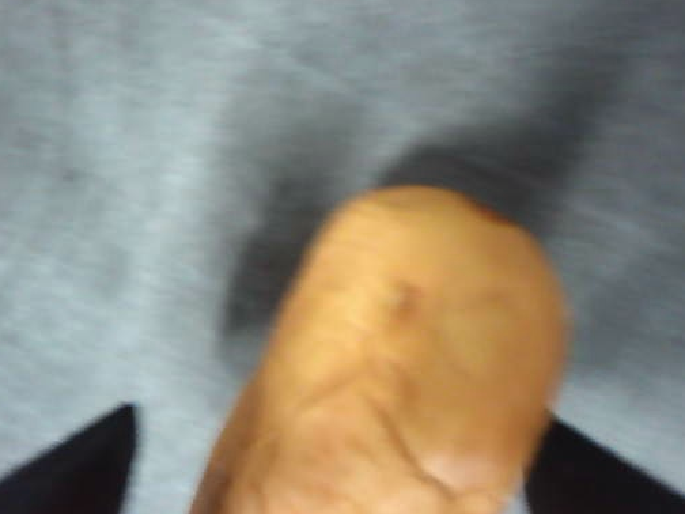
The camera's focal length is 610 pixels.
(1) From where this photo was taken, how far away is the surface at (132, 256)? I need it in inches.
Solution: About 5.5 inches from the camera.
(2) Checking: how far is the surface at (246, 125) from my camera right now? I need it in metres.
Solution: Somewhere near 0.129 metres.
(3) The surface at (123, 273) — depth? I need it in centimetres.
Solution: Around 14.1 centimetres.
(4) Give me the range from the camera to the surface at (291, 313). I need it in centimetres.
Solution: 10.3 centimetres, roughly.
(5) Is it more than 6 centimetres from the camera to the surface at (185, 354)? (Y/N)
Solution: Y
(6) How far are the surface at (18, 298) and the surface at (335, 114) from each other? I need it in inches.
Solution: Just about 3.5 inches.
